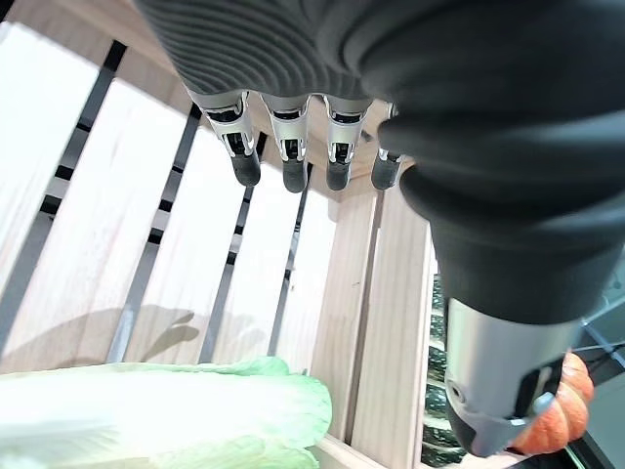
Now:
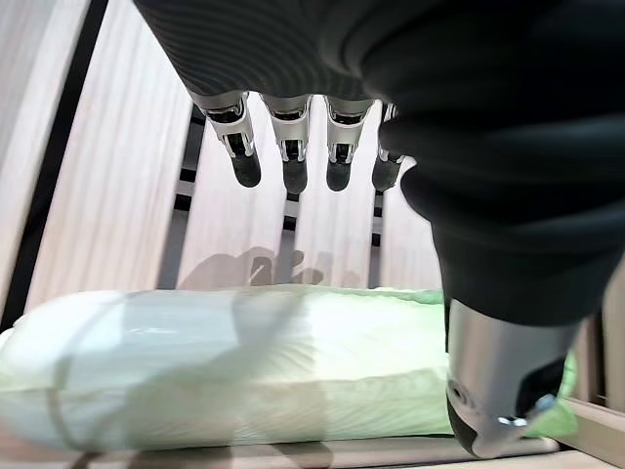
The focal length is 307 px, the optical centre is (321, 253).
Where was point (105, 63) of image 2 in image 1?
out of view
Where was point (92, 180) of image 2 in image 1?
out of view
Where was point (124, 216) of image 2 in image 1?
out of view
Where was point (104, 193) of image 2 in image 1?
out of view
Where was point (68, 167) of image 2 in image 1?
out of view
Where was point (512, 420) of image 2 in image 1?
on the gripper
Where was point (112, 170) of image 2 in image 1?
out of view
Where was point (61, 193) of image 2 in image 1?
out of view
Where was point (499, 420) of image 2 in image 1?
on the gripper
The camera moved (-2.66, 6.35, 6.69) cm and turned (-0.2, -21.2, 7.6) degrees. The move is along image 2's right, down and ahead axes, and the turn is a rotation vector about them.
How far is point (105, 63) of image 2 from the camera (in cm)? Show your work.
In image 1: out of view, so can't triangulate
Estimated depth ≈ 22.1 cm
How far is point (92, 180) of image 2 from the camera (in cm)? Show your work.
In image 1: out of view, so can't triangulate
Estimated depth ≈ 21.2 cm
